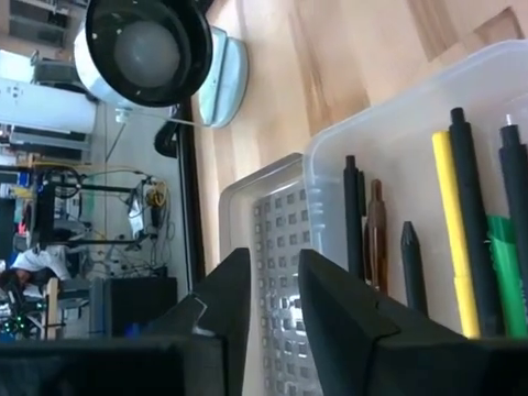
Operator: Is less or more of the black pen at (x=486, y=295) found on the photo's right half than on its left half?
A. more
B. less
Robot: A. more
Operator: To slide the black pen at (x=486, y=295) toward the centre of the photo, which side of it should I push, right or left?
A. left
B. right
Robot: B. right
